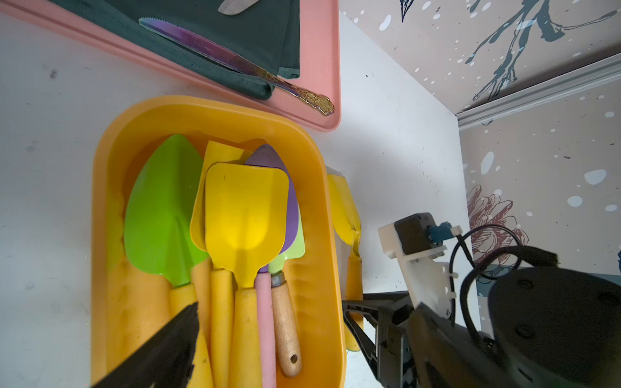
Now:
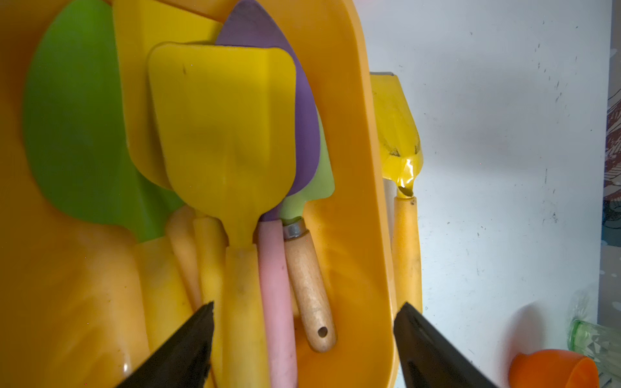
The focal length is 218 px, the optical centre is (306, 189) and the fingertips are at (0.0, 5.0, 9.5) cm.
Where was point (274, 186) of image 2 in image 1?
[269, 249]
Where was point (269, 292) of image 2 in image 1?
[261, 325]
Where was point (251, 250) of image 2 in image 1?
[254, 292]
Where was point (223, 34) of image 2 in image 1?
[249, 159]
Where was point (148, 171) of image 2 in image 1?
[196, 238]
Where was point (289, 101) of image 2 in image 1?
[286, 199]
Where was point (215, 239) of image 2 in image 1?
[228, 285]
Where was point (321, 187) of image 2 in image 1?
[296, 250]
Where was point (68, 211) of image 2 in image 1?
[136, 264]
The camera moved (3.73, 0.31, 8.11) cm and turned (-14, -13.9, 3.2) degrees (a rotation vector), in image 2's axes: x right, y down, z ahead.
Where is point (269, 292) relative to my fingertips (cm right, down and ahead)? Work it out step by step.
Match in image 1: (261, 325)
Lens distortion: small
With the camera's turn undone = (261, 325) rotated by (14, 13.9, -3.2) degrees = (322, 259)
Parallax in x = 322 - 269 = 53 px
Pixels from centre = 322 - 306 = 16 px
Depth = (focal length · move right - pixels from centre · move ahead) / parallax = (218 · 3.73 - 16 · 8.11) / 53 = (813.14 - 129.76) / 53 = 683.38 / 53 = 12.9 cm
Right of the camera ≈ -2.2 cm
Down from the camera ≈ 5.7 cm
Offset = (right, down, depth) - fingertips = (-2.2, 5.7, 12.9) - (0.0, 5.0, 9.5) = (-2.2, 0.7, 3.4) cm
Between the fingers? no
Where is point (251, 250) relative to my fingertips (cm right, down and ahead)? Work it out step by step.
Match in image 1: (254, 292)
Lens distortion: small
With the camera's turn undone = (254, 292) rotated by (14, 13.9, -3.2) degrees = (314, 232)
Parallax in x = 314 - 251 = 63 px
Pixels from centre = 314 - 306 = 8 px
Depth = (focal length · move right - pixels from centre · move ahead) / parallax = (218 · 3.73 - 8 · 8.11) / 63 = (813.14 - 64.88) / 63 = 748.26 / 63 = 11.9 cm
Right of the camera ≈ -3.0 cm
Down from the camera ≈ 3.1 cm
Offset = (right, down, depth) - fingertips = (-3.0, 3.1, 11.9) - (0.0, 5.0, 9.5) = (-3.0, -1.9, 2.4) cm
Between the fingers? no
